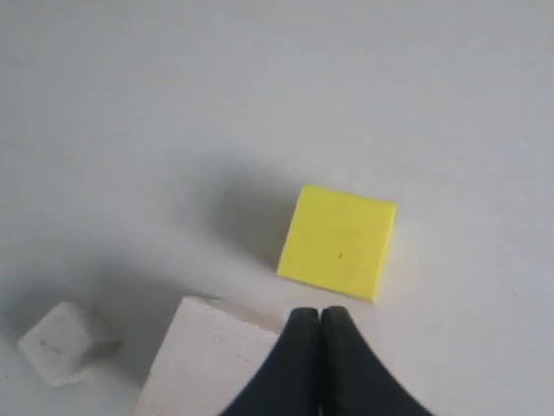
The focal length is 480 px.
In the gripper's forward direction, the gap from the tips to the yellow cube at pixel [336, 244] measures sixteen centimetres.
